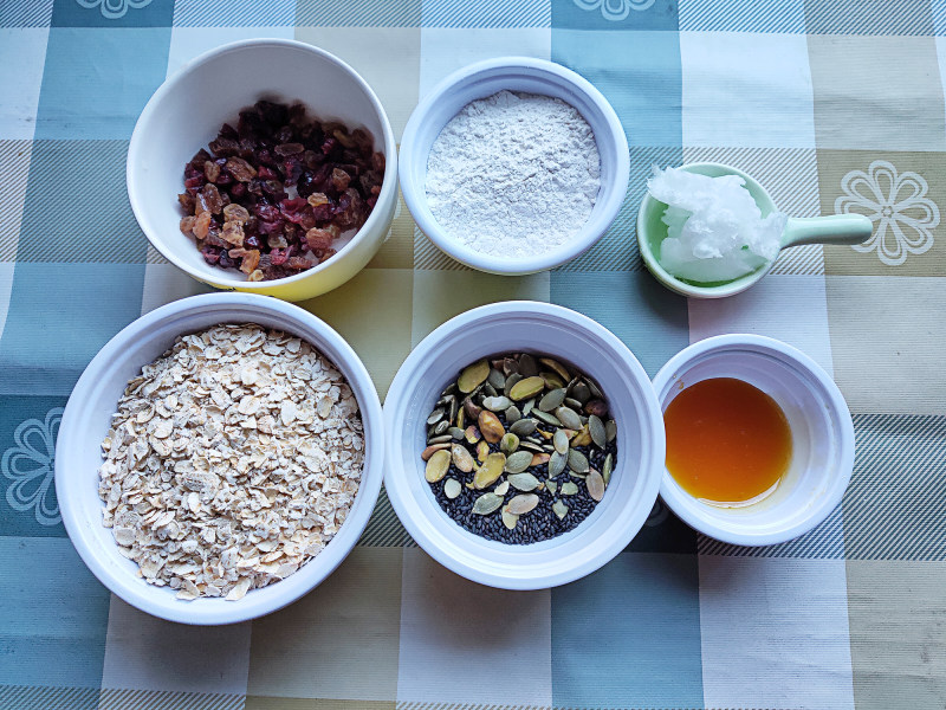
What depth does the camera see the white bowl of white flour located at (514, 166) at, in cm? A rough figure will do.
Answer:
40 centimeters.
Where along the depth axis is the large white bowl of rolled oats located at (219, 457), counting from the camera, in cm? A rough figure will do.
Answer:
37 centimeters.
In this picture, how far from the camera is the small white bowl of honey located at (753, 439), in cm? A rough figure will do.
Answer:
42 centimeters.
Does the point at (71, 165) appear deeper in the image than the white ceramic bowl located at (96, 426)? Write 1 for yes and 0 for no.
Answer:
1
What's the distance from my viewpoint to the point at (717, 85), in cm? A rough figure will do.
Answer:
45 centimeters.
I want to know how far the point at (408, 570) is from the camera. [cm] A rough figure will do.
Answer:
42 centimeters.
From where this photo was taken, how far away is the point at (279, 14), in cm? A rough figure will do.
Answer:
45 centimeters.
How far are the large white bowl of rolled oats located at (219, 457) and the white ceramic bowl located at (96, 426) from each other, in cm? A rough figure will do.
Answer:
5 centimeters.
